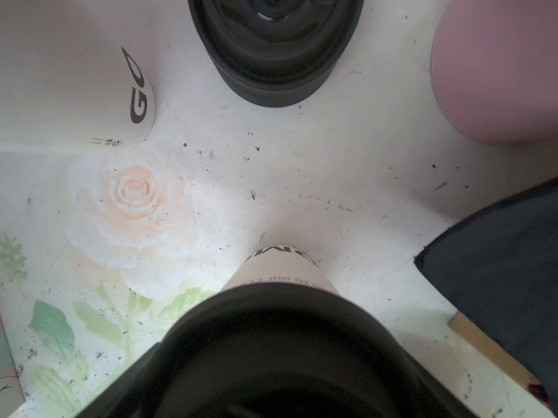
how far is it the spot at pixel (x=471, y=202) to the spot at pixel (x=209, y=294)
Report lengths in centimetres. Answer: The distance is about 20.6 centimeters.
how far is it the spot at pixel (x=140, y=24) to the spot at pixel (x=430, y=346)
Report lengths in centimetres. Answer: The distance is about 30.7 centimeters.
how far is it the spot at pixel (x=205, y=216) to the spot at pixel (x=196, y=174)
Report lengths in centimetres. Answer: The distance is about 3.0 centimeters.
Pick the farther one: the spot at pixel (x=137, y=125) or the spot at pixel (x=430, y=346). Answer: Farther: the spot at pixel (x=430, y=346)
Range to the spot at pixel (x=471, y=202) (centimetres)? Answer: Somewhere near 17.2 centimeters.
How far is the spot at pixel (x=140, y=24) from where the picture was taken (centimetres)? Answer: About 16.1 centimeters from the camera.
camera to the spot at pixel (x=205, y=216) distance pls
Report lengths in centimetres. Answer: The spot at pixel (x=205, y=216) sits about 17.6 centimeters away.
